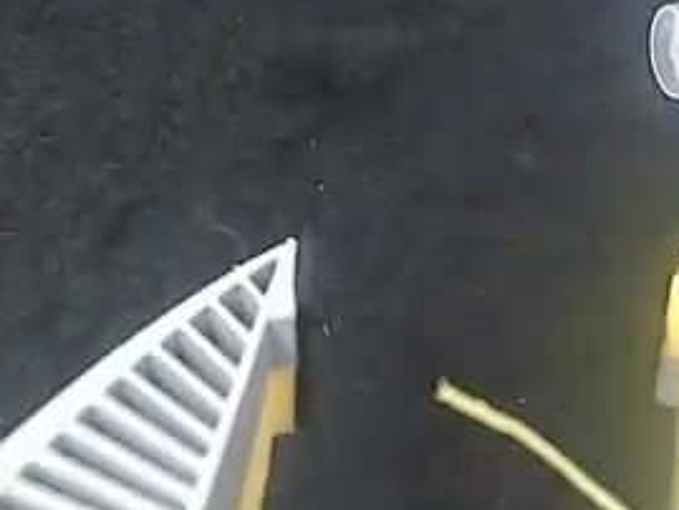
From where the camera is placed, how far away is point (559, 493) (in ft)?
0.59

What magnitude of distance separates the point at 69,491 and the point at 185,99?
113mm

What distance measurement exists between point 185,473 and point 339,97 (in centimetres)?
11.5

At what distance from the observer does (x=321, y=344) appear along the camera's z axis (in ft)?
0.61

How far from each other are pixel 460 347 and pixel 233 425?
0.280 ft

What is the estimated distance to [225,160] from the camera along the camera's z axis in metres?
0.20

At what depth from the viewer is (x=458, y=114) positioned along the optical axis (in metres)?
0.21

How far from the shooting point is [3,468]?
4.03 inches

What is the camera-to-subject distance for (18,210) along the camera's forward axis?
0.19m

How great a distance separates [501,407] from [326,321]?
31 millimetres

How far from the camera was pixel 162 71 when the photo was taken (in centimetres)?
20.6

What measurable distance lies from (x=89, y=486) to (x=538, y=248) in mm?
115

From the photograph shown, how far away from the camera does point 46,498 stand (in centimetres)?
9.9

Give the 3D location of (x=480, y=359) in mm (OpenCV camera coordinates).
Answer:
(23, 17, 189)

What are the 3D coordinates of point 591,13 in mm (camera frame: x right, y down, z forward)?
(51, -48, 224)

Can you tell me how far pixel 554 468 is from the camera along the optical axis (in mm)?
183

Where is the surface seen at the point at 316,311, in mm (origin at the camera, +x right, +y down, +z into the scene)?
(-4, 9, 189)
